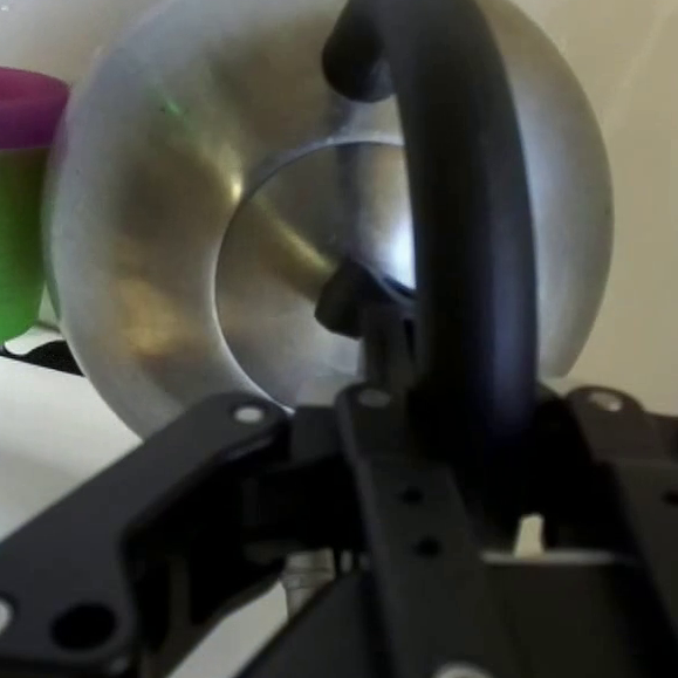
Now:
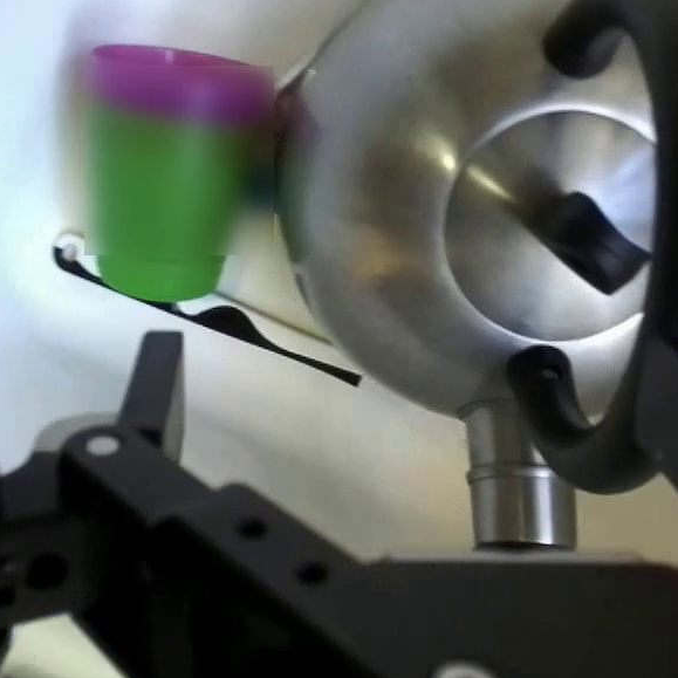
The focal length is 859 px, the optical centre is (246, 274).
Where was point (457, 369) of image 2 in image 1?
hidden
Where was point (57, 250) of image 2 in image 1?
out of view
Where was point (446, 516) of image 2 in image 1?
hidden
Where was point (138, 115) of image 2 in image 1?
out of view
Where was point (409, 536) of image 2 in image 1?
hidden
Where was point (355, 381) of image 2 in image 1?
hidden
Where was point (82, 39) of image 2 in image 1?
out of view
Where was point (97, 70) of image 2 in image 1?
out of view
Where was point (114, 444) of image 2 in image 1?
on the gripper
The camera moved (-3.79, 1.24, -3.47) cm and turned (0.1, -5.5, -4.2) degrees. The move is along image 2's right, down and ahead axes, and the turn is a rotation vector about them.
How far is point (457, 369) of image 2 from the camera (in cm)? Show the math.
In image 1: hidden, so can't triangulate
Estimated depth ≈ 27.1 cm
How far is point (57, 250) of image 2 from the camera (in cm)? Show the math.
In image 1: out of view, so can't triangulate
Estimated depth ≈ 42.3 cm
